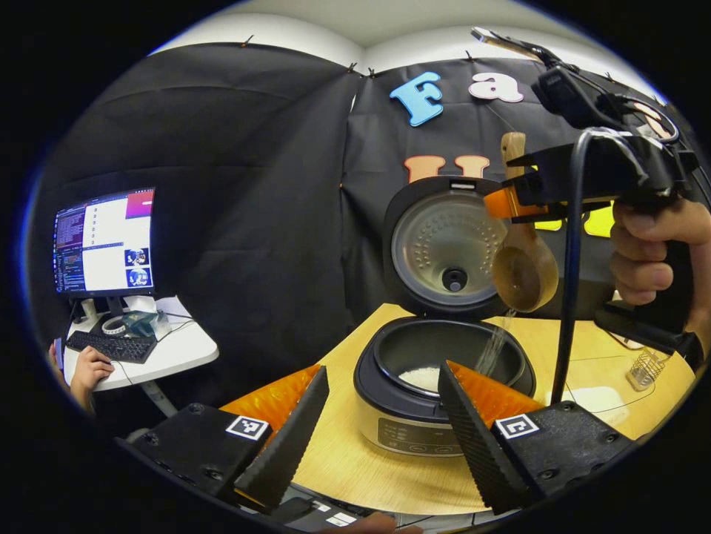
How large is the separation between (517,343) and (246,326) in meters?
0.865

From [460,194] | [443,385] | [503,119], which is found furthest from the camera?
[503,119]

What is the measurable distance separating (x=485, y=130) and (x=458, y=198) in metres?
0.687

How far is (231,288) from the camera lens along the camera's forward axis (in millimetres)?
766

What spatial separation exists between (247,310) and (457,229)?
0.787m

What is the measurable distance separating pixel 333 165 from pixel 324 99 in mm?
395

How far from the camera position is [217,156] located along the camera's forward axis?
24.25 inches

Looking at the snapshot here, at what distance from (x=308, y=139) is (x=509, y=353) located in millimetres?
1010

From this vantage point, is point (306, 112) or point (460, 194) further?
point (306, 112)

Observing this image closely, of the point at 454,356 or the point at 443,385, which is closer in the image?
the point at 443,385

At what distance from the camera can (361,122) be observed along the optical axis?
2.923 ft

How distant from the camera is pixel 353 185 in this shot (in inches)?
36.28

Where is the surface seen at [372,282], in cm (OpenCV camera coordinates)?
(6.8, 7.1, 96.3)

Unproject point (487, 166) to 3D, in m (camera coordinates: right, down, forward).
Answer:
(0.451, -0.409, 0.661)

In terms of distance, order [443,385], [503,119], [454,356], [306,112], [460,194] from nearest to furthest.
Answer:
[443,385] → [460,194] → [454,356] → [503,119] → [306,112]

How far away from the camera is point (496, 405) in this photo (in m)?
0.075

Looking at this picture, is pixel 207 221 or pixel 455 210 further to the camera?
pixel 207 221

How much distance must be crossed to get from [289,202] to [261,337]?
1.979 ft

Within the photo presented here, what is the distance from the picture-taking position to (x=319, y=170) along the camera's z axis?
884 millimetres

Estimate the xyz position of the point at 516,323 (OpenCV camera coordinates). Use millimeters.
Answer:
(523, 214, 619)

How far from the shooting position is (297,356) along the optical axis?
93.2 centimetres

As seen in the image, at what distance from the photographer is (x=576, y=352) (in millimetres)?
360

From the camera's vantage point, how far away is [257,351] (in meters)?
0.841
